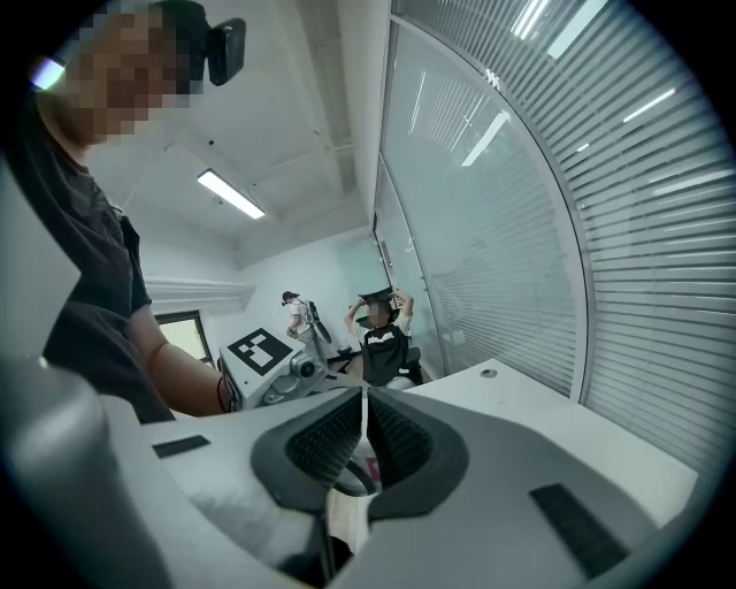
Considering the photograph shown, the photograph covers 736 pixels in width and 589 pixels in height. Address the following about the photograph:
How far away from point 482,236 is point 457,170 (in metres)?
0.280

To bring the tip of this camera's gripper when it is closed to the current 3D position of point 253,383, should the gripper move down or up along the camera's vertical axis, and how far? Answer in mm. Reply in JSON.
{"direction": "down", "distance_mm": 20}

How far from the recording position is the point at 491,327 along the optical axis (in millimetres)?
642

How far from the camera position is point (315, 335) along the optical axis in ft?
9.054

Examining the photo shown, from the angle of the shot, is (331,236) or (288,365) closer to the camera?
(288,365)

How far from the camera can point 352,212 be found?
333.0cm

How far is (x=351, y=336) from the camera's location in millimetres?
3316

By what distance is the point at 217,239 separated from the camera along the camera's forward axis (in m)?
2.831

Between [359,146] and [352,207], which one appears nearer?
[359,146]

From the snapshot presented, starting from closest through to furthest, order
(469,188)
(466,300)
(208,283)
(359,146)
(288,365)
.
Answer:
(288,365) → (469,188) → (466,300) → (359,146) → (208,283)

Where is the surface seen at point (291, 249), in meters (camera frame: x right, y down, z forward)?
(-1.575, -1.038, 3.325)

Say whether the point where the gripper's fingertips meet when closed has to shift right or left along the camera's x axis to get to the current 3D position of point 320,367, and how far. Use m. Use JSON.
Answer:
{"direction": "left", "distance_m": 0.049}

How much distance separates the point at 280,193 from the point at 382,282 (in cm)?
258.1

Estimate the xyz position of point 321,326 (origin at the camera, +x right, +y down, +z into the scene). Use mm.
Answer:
(-773, 436, 2792)

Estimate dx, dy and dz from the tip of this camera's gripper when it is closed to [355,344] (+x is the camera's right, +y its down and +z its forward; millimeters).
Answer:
(-235, 814, 3192)

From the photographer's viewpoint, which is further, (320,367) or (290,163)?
(290,163)

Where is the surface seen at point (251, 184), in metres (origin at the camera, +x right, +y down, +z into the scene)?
(-1.738, -1.709, 2.021)

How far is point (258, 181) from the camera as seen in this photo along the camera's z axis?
202.6 cm

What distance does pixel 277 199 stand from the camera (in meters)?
2.872

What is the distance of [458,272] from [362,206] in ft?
10.325

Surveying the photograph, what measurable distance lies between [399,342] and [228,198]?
2496 millimetres

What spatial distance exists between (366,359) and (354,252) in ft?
8.094

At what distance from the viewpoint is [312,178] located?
2690 millimetres

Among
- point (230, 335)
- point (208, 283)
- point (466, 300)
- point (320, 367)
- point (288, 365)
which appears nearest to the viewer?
point (288, 365)

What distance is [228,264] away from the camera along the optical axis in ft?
10.128

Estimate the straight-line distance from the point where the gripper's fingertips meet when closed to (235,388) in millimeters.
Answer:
115

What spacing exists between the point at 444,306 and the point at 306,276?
9.403ft
